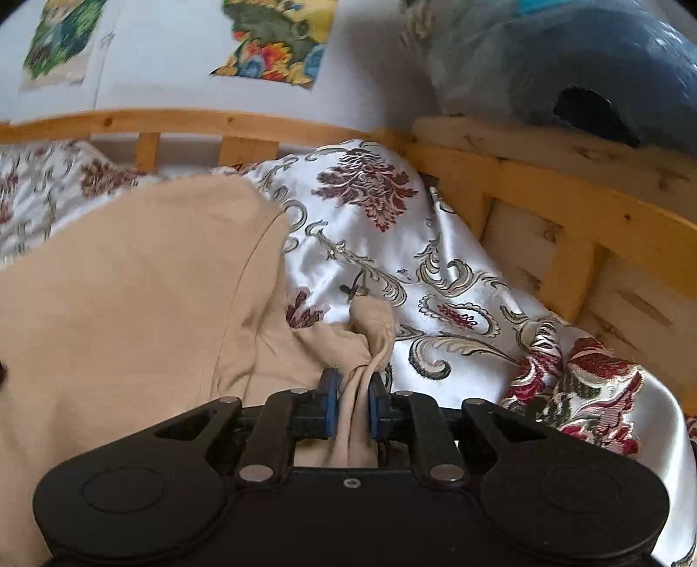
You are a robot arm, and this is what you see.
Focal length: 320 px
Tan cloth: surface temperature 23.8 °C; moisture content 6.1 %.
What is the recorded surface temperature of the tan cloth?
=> The recorded surface temperature of the tan cloth is 23.8 °C.
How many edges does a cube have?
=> Twelve edges.
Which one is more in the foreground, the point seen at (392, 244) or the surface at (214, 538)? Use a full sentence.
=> Between the point seen at (392, 244) and the surface at (214, 538), the one more in the foreground is the surface at (214, 538).
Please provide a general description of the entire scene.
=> A black gripper holds a bunched part of a tan cloth in front of shiny white fabric with ornate floral patterns. A wooden railing runs behind the fabric, and colourful pictures are visible on the pale wall. A large bundle wrapped in plastic rests at the upper right.
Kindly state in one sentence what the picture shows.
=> The picture shows a black gripper grasping tan fabric beside patterned, shiny cloth and a wooden railing.
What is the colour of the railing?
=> The railing is a light orange-brown.
